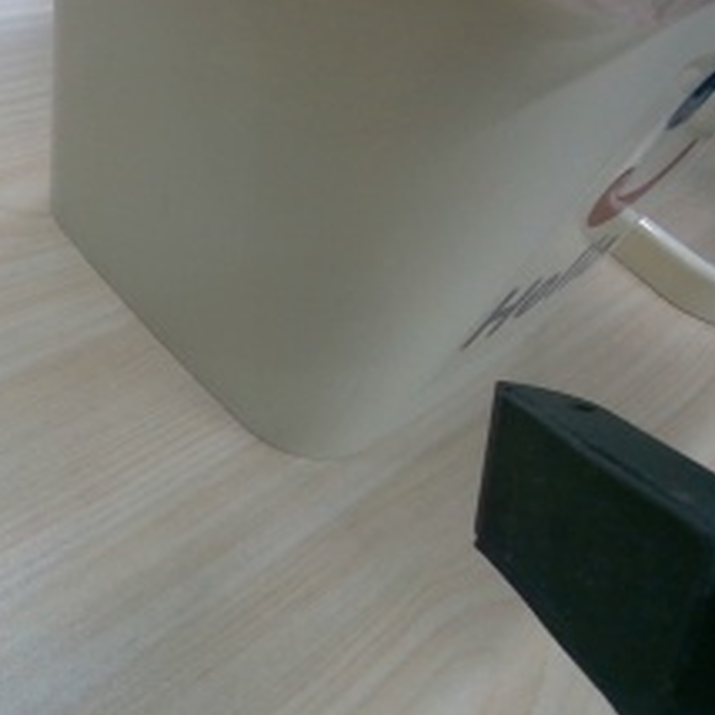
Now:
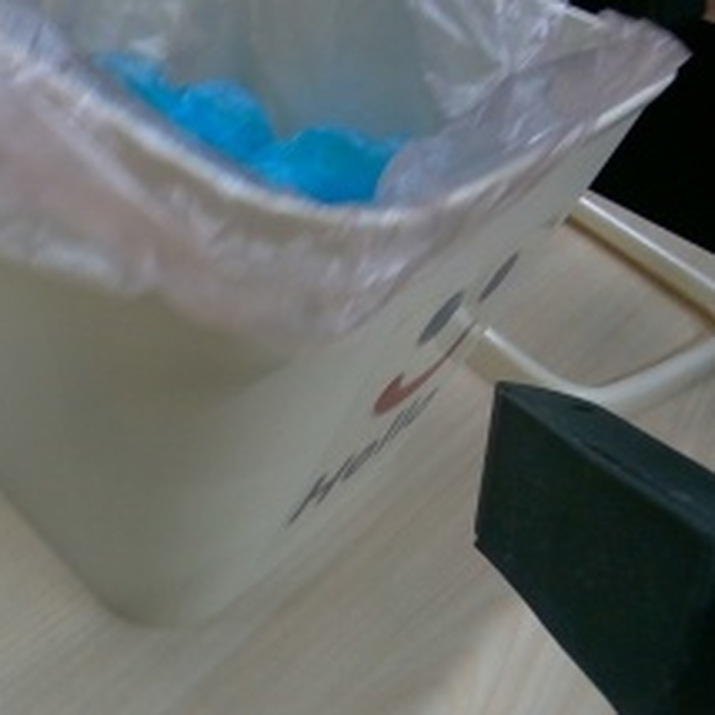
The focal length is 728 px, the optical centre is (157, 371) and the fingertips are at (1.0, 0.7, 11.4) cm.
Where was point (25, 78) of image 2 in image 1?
out of view
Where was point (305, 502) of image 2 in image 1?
[483, 326]
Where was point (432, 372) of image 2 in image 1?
[644, 192]
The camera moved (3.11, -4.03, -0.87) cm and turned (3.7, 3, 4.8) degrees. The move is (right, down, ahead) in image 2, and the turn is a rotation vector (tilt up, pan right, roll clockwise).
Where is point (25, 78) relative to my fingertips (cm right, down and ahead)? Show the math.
Match in image 1: out of view, so can't triangulate
Estimated depth ≈ 10.9 cm
Right of the camera = (x - centre x) * depth / focal length = (25 - 157) * 10.9 / 728 = -2.0 cm
Down from the camera = (y - centre y) * depth / focal length = (78 - 371) * 10.9 / 728 = -4.4 cm
Offset = (right, down, depth) - fingertips = (-2.0, -4.4, 10.9) - (1.0, 0.7, 11.4) = (-3.0, -5.1, -0.5) cm
If I closed now, would that point be between the fingertips? no
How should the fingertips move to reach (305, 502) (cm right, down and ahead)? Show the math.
Match in image 1: (483, 326)
Lens distortion: small
With the camera's turn undone = (483, 326) rotated by (-3.7, -3, -4.8) degrees = (435, 349)
Parallax in y = 349 - 502 = -153 px
Pixels from centre = 349 - 371 = -22 px
Depth = (focal length * move down - pixels from centre * move ahead) / parallax = (728 * (-4.03) - (-22) * (-0.87)) / (-153) = (-2933.84 - 19.14) / (-153) = -2952.98 / (-153) = 19.3 cm
Right of the camera = (x - centre x) * depth / focal length = (305 - 157) * 19.3 / 728 = 3.9 cm
Down from the camera = (y - centre y) * depth / focal length = (502 - 371) * 19.3 / 728 = 3.5 cm
Offset = (right, down, depth) - fingertips = (3.9, 3.5, 19.3) - (1.0, 0.7, 11.4) = (2.9, 2.8, 7.9) cm
If I closed now, would that point be between the fingertips? no
